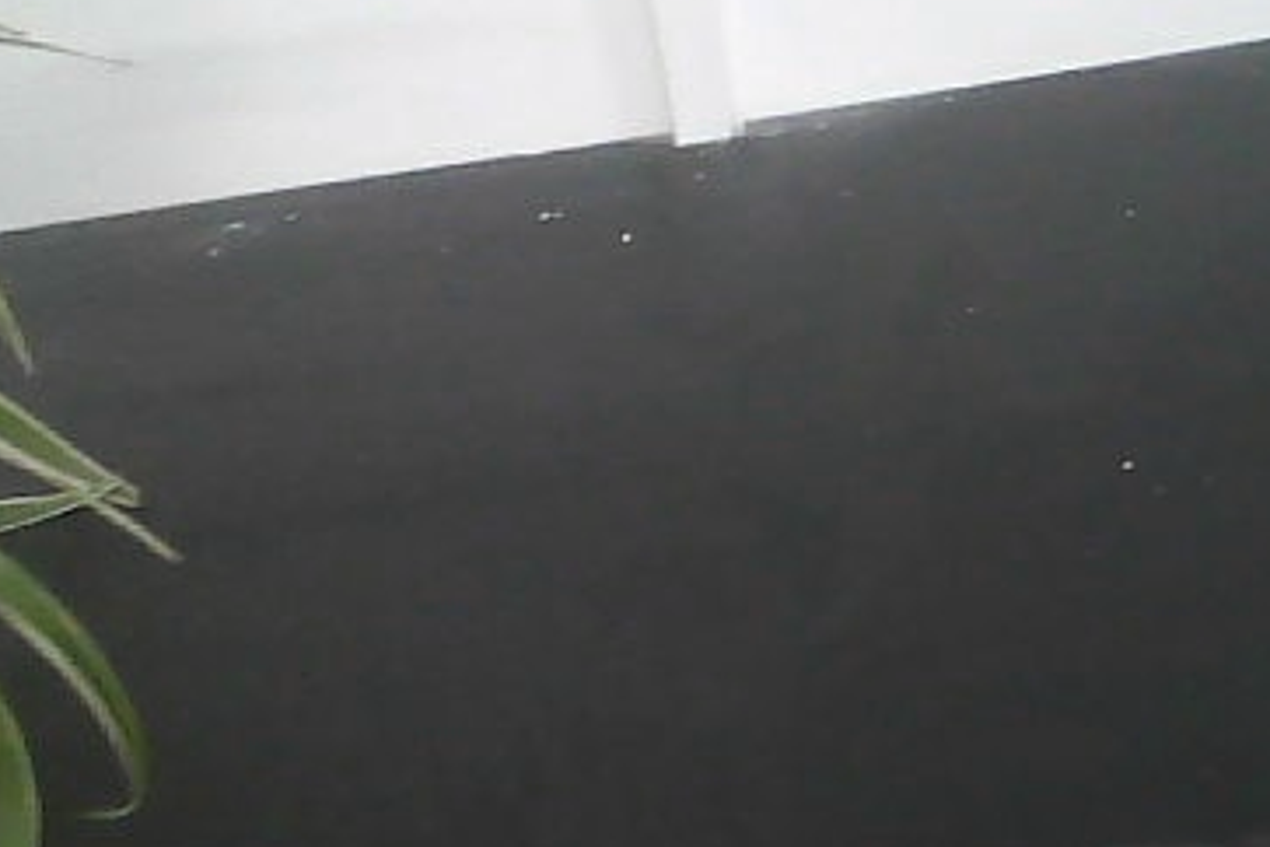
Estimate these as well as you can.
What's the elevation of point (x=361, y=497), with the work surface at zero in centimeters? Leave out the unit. 0.0
